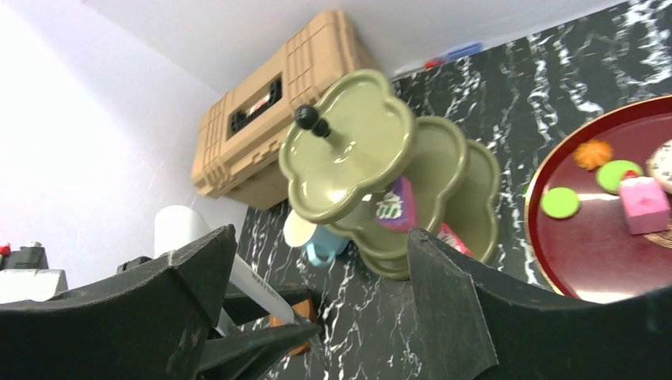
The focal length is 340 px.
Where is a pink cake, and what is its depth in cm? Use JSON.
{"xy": [645, 201], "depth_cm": 36.3}
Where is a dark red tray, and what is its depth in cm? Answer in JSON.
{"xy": [603, 264], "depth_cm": 41.3}
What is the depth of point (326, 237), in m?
0.624
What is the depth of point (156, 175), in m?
0.829
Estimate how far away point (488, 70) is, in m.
0.627
